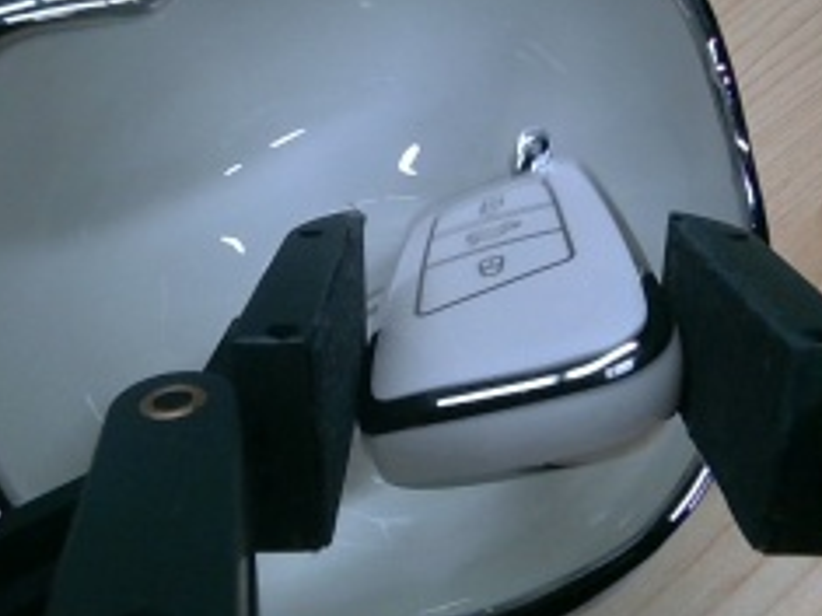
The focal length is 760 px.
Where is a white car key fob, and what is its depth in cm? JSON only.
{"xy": [526, 369], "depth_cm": 9.1}
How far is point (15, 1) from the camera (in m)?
0.084
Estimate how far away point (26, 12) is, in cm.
8.4
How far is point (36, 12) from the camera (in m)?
0.084
